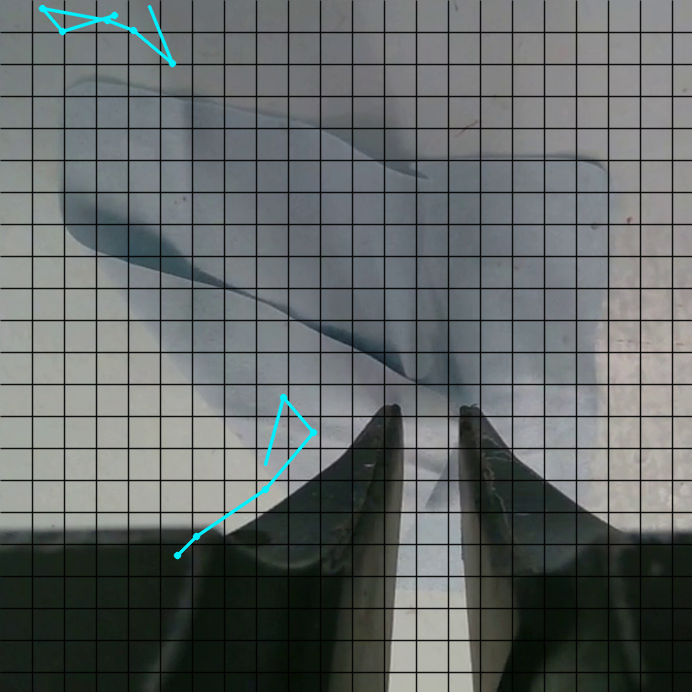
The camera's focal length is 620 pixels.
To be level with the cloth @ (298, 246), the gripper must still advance 25 millimetres.
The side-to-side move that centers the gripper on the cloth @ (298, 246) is 29 millimetres left.
